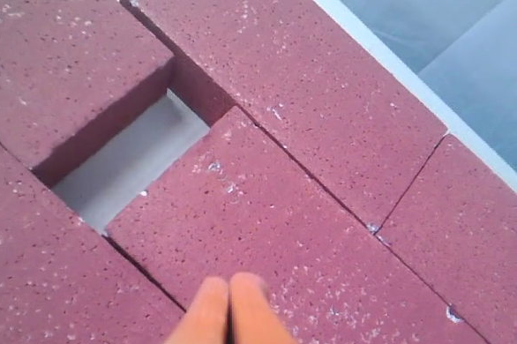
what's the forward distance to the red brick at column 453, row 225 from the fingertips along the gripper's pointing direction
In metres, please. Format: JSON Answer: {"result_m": 0.179}
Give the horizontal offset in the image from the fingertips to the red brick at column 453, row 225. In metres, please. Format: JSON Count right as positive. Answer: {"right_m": 0.158}
